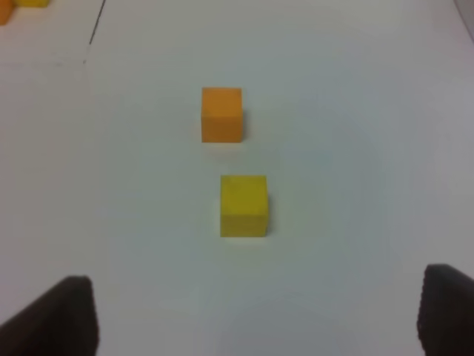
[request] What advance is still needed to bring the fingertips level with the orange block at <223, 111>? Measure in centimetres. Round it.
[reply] 34 centimetres.
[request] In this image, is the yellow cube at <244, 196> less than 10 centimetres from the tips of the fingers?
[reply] No.
